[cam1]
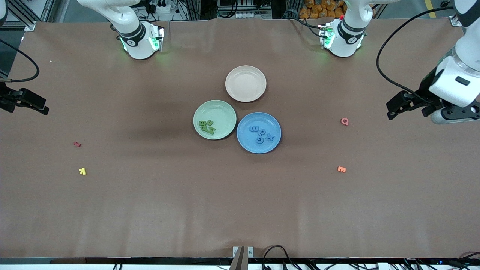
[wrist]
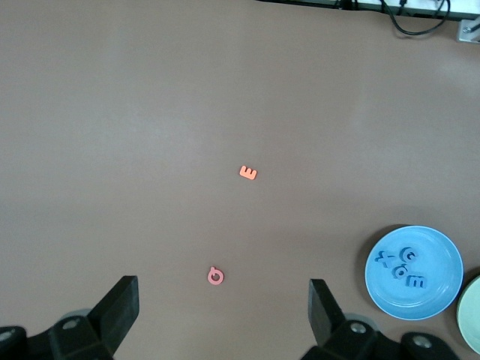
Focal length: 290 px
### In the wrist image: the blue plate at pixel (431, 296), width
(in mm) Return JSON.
{"value_mm": 198}

